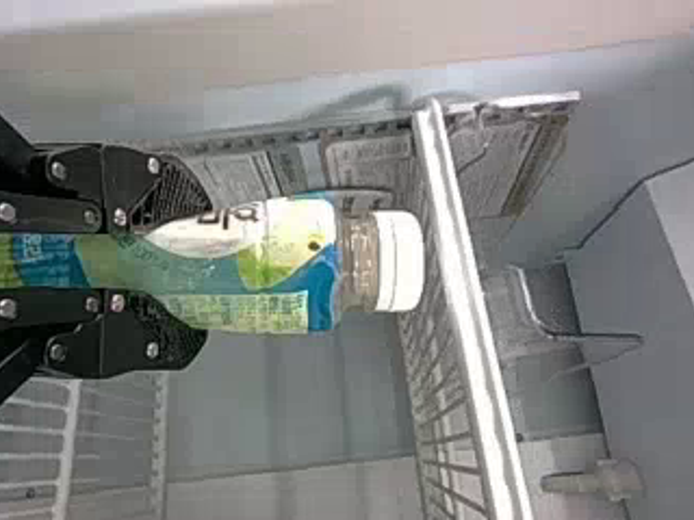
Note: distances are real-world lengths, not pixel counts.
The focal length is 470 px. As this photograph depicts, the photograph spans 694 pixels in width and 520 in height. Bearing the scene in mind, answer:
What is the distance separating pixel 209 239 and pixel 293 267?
27 millimetres

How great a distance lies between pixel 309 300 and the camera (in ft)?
0.458

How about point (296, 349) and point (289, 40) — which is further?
point (296, 349)

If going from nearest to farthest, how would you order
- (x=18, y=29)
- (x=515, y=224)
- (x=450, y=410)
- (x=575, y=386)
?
(x=18, y=29) → (x=450, y=410) → (x=515, y=224) → (x=575, y=386)

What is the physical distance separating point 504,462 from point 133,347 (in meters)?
0.139

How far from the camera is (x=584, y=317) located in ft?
1.670

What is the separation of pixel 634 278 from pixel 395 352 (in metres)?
0.257

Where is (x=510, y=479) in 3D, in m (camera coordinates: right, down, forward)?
(0.062, 0.083, 0.176)

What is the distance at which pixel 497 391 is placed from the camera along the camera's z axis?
18.8 cm

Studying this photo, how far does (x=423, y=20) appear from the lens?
227 mm

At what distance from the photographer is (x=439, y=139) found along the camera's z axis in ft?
0.777

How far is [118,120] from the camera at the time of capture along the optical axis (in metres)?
0.270

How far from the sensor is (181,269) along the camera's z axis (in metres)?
0.140

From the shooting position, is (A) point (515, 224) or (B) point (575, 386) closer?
(A) point (515, 224)

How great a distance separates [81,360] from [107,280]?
2.6cm

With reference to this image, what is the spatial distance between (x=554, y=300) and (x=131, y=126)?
471 millimetres

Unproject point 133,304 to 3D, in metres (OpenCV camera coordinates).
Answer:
(-0.063, 0.013, 0.141)

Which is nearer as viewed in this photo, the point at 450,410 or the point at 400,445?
the point at 450,410

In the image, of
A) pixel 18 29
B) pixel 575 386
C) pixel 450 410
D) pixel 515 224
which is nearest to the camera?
pixel 18 29

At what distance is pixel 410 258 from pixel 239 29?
151 millimetres

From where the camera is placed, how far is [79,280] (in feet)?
0.473

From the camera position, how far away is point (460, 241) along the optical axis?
0.704ft

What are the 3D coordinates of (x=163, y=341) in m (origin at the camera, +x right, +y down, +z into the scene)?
(-0.058, 0.026, 0.151)
